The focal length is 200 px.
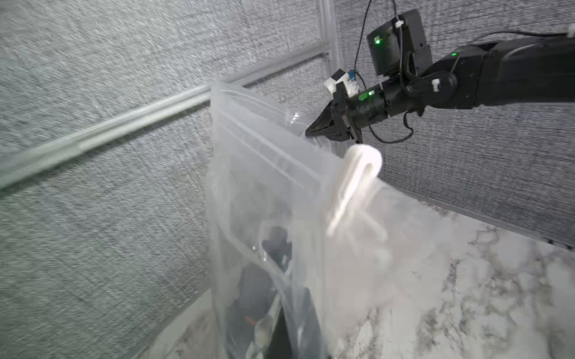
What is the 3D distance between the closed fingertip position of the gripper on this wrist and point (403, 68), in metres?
0.320

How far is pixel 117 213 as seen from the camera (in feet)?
1.498

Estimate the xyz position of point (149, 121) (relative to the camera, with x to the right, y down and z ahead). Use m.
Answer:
(-0.297, -0.118, 0.412)

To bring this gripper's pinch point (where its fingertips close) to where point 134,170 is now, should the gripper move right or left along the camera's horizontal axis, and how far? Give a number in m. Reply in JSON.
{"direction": "left", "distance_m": 0.359}

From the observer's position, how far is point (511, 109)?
455 mm

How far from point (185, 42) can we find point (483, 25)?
0.632 metres

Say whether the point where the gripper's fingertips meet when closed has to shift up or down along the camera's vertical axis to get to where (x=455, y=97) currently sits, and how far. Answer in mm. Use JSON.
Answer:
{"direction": "up", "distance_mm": 152}

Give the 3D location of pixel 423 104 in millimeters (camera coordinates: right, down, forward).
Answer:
(182, -104, 282)

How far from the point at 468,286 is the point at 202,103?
0.738 meters

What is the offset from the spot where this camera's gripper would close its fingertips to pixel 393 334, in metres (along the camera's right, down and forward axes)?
(0.206, 0.246, 0.322)

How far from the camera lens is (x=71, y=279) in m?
0.440

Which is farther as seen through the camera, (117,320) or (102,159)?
(117,320)

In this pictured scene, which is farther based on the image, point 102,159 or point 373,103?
point 102,159

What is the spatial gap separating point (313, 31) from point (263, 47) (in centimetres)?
18.9

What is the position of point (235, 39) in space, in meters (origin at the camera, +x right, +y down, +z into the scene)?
(-0.143, -0.333, 0.494)

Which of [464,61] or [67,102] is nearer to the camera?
[464,61]

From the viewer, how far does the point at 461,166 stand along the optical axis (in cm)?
58.7

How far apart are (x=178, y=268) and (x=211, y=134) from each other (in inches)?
14.74

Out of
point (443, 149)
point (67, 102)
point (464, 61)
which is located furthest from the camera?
point (443, 149)

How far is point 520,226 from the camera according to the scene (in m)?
0.555

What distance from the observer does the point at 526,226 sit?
54.6 centimetres

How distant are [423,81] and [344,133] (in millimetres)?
136

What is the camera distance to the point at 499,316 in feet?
1.306

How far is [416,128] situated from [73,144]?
81.7 cm

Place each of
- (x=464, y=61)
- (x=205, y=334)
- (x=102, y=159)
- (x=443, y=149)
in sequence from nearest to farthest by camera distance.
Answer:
(x=464, y=61)
(x=102, y=159)
(x=205, y=334)
(x=443, y=149)

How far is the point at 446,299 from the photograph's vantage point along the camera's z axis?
441mm

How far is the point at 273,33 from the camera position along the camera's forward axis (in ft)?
1.796
